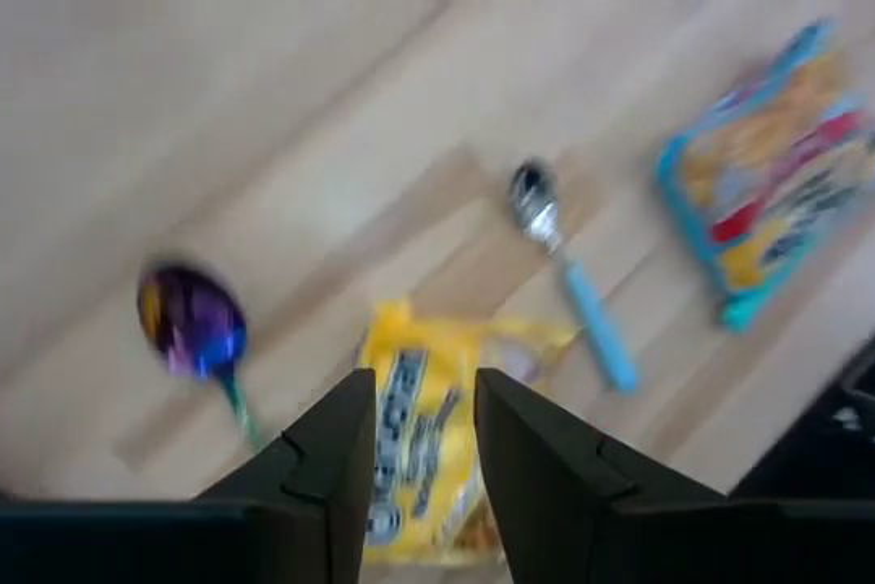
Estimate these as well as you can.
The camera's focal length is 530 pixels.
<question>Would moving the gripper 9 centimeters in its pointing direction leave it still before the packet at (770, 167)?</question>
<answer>Yes.</answer>
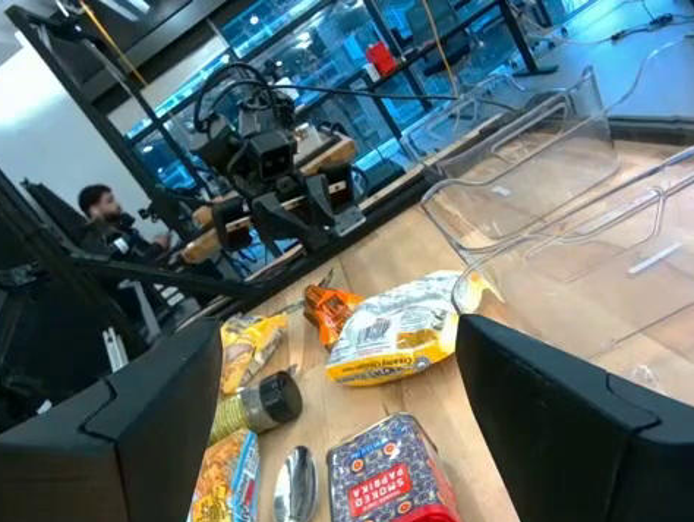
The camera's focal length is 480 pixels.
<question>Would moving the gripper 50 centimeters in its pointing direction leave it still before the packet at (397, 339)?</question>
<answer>No.</answer>
